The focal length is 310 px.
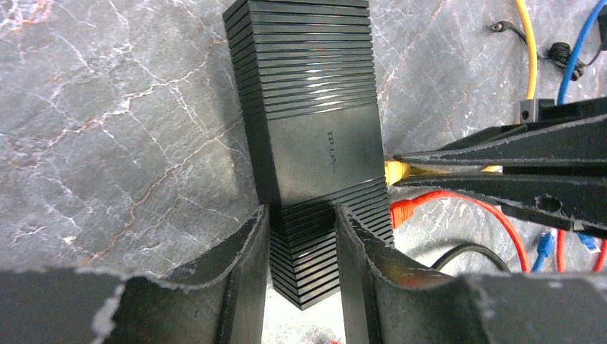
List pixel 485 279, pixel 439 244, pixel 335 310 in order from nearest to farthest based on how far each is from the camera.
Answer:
pixel 485 279 < pixel 335 310 < pixel 439 244

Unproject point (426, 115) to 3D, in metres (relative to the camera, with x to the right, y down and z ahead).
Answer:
(0.085, -0.042, 0.223)

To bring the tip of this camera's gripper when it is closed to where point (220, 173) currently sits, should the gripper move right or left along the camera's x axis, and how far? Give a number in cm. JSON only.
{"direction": "left", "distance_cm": 4.0}

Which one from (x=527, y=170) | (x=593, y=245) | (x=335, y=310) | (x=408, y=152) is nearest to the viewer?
(x=527, y=170)

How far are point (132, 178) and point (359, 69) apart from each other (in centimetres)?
11.4

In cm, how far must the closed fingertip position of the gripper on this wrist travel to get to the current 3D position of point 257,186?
2.6

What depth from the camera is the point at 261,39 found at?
124mm

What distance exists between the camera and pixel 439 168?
19.8 centimetres

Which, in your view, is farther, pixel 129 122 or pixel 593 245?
pixel 593 245

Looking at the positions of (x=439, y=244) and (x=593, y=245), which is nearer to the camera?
(x=439, y=244)

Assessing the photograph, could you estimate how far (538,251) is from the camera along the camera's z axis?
0.326 metres

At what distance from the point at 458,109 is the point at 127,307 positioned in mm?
260

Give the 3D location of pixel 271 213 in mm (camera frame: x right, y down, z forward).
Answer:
(-17, 19, 145)

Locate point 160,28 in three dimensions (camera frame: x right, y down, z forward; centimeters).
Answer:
(-6.2, -6.0, 12.8)

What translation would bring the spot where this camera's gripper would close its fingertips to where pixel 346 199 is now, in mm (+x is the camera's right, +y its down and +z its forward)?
(21, -5, 5)

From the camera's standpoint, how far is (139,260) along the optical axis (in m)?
0.131

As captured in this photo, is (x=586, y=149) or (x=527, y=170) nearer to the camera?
(x=586, y=149)

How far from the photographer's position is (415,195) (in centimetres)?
22.4

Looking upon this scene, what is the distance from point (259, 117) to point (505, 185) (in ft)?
0.430

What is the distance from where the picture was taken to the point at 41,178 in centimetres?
11.2

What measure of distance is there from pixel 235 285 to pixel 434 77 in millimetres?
214

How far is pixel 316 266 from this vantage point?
0.148m

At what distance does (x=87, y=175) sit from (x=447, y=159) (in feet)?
0.574

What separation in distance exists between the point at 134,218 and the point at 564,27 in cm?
44.7

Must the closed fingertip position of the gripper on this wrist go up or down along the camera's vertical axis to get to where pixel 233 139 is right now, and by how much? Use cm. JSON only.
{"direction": "up", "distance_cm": 3.5}

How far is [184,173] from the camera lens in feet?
0.452

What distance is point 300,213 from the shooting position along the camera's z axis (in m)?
0.141
